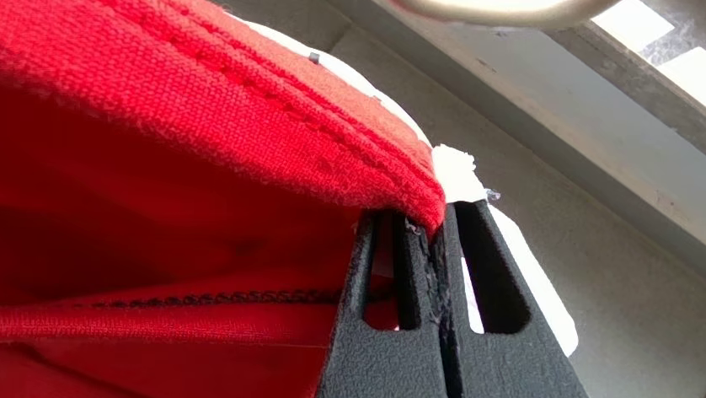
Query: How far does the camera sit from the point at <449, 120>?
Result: 64.6 cm
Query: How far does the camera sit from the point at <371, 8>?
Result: 59.0 cm
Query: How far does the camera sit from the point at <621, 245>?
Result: 65.2 cm
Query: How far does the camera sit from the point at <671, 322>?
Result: 65.2 cm
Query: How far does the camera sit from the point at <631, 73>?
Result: 38.5 cm
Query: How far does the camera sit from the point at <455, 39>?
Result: 55.5 cm
